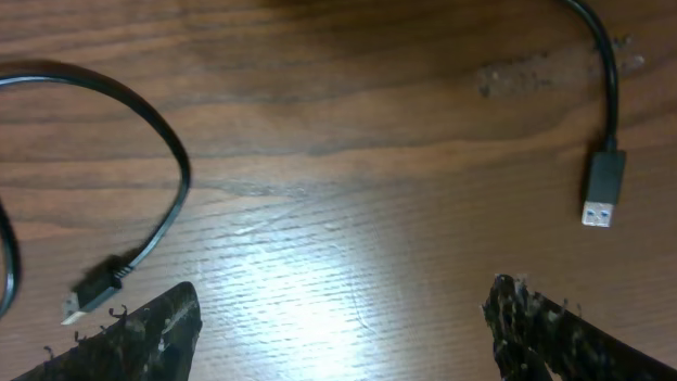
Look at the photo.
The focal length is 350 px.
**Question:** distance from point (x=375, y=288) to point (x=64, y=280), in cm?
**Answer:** About 16.5cm.

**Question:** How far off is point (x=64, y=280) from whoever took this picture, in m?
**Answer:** About 0.181m.

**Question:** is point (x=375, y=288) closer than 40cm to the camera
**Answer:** yes

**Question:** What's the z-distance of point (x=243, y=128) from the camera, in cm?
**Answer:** It's about 16.6cm away.

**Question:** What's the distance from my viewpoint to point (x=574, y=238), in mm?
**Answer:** About 195mm.

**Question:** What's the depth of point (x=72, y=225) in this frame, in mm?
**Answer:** 173mm.

